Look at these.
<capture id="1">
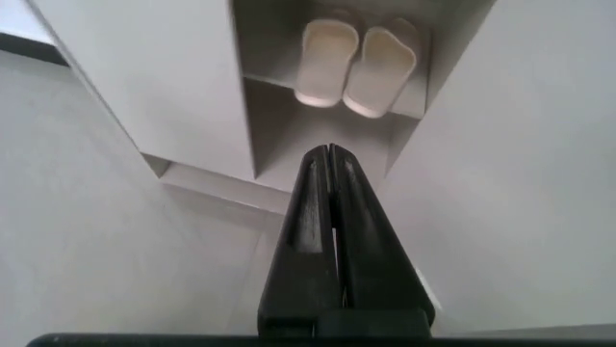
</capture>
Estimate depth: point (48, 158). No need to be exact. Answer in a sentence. I'd estimate 86 centimeters.
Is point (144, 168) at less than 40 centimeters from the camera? No
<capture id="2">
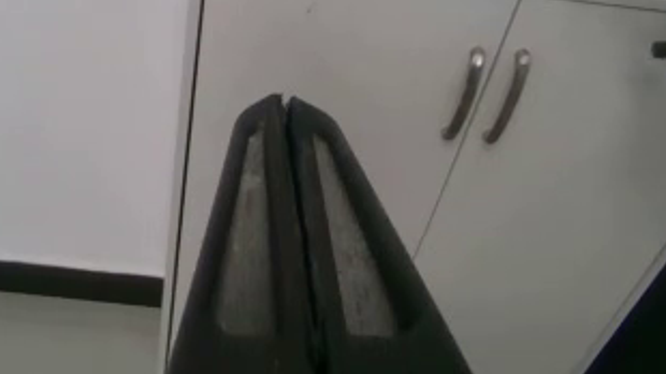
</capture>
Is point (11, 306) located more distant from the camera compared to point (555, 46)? Yes
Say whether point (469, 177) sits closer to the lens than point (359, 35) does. No
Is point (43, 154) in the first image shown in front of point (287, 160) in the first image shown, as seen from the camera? No
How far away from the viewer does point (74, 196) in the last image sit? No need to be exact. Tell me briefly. Looks like 100 centimeters.
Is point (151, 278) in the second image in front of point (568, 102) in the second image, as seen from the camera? No
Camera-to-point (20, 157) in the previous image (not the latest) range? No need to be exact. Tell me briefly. Looks like 86 centimeters.
